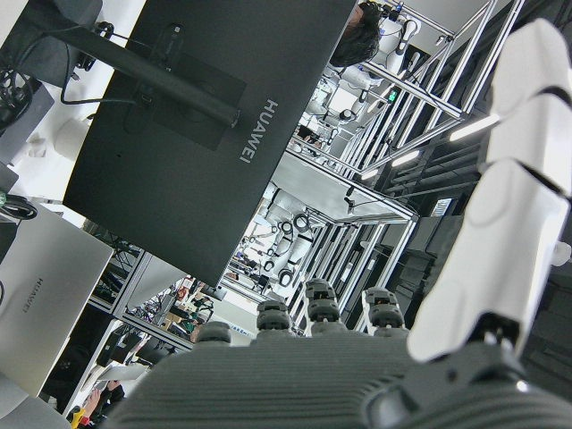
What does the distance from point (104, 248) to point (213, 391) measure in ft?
2.500

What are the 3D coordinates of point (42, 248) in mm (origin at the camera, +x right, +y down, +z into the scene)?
(-477, 61, 806)

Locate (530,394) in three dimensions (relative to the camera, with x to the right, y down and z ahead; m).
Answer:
(0.039, 0.029, 0.067)

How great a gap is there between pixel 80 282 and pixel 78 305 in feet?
0.136

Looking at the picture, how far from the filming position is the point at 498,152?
88 millimetres

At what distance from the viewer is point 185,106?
0.675 m

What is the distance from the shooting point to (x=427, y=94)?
227.7 centimetres

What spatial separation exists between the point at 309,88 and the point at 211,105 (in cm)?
16.3

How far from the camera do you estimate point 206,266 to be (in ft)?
2.277

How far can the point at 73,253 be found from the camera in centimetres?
78.9

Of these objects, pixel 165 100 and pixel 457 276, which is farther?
pixel 165 100

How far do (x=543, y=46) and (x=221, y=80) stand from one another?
62.2 cm

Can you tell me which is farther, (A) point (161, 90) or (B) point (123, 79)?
(B) point (123, 79)

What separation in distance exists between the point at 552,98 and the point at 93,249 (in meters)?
0.813

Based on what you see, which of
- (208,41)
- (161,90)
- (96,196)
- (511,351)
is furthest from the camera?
(96,196)

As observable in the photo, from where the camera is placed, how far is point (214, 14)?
2.180ft

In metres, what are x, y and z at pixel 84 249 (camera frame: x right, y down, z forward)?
(-0.383, 0.061, 0.784)

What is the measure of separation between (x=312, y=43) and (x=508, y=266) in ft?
2.102

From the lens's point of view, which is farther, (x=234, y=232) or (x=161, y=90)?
(x=234, y=232)

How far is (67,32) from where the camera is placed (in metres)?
0.576

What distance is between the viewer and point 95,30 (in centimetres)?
74.2

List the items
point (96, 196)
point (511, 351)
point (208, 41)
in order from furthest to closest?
point (96, 196) → point (208, 41) → point (511, 351)

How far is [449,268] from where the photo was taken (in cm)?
8.4
